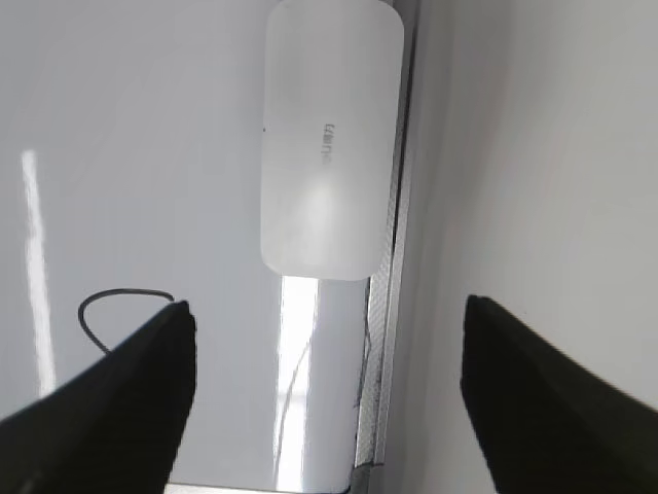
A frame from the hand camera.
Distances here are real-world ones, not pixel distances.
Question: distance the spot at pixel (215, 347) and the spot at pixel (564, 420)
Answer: Straight-line distance, the spot at pixel (215, 347) to the spot at pixel (564, 420): 24.3cm.

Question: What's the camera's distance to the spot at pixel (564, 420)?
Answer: The camera depth at the spot at pixel (564, 420) is 7.2cm.

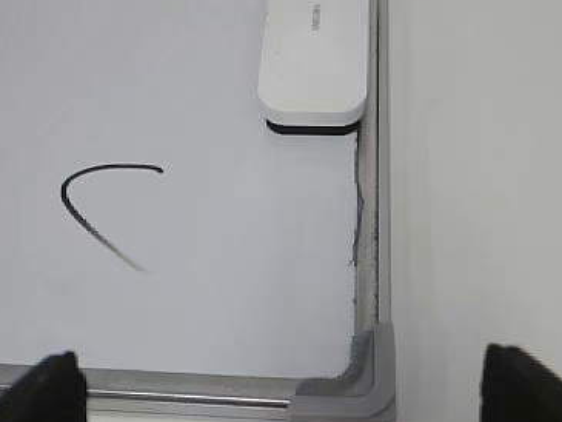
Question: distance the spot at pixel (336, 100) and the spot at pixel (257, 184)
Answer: Straight-line distance, the spot at pixel (336, 100) to the spot at pixel (257, 184): 6.5cm.

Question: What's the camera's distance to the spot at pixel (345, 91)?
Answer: The camera depth at the spot at pixel (345, 91) is 42.7cm.

